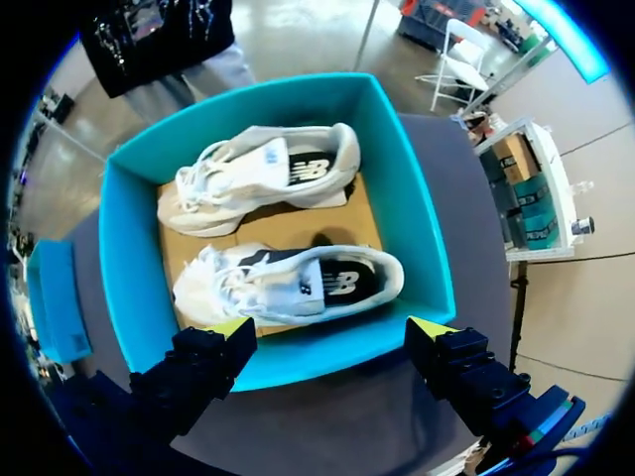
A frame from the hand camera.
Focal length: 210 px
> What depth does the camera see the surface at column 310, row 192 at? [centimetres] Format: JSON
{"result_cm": 22}
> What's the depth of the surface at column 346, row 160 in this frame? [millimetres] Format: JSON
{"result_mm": 205}
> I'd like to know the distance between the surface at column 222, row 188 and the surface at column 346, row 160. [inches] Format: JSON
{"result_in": 5}
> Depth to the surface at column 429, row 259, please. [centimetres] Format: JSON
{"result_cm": 20}
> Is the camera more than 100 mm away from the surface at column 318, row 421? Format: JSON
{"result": true}
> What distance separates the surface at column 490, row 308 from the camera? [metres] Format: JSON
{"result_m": 0.34}
